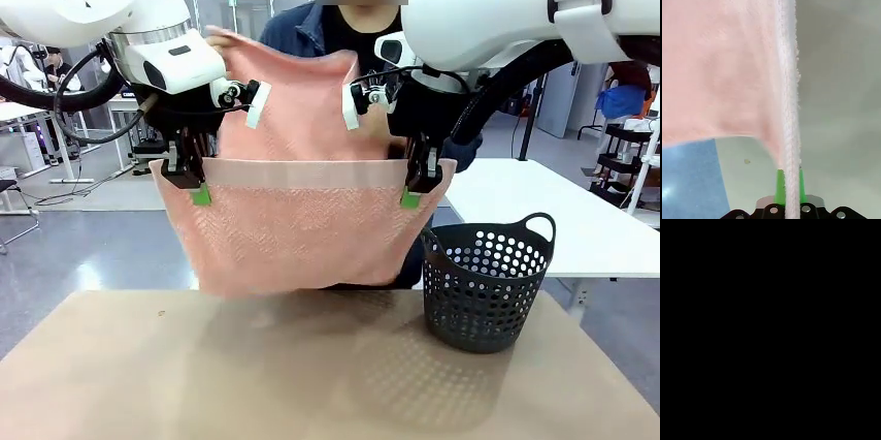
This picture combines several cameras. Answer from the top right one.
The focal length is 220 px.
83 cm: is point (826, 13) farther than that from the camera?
no
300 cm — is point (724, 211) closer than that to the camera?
yes
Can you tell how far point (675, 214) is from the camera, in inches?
The depth is 95.5 in.
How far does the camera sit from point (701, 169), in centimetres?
Depth: 198.3 cm.
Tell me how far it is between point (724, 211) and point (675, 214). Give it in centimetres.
Around 91.7 cm.
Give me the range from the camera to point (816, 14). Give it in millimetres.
Maybe 450 mm.
